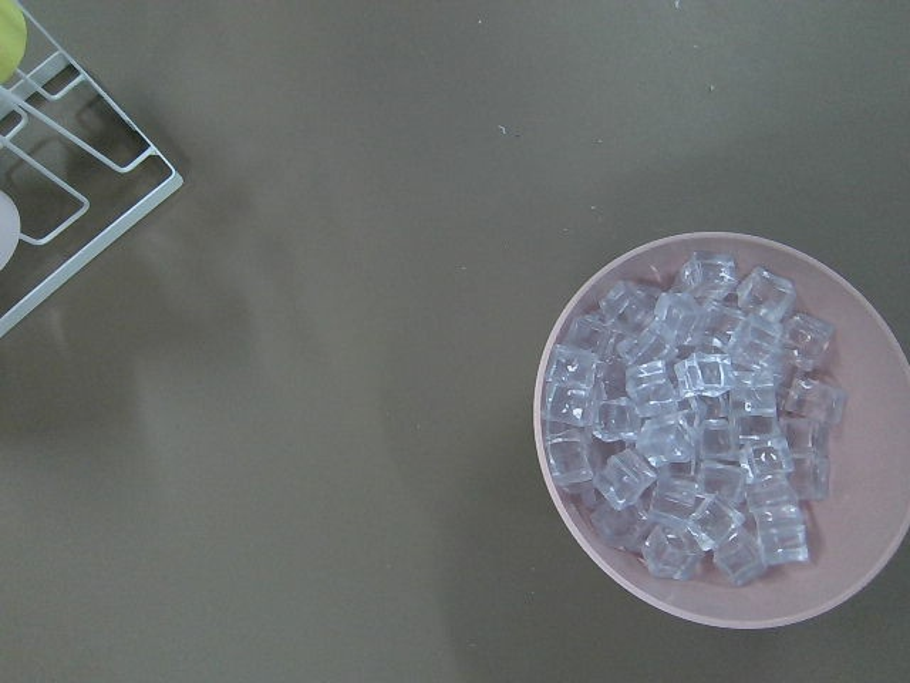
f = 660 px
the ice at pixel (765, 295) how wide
Approximately 3.0 centimetres.
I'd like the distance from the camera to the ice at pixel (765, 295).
Approximately 36.3 centimetres.
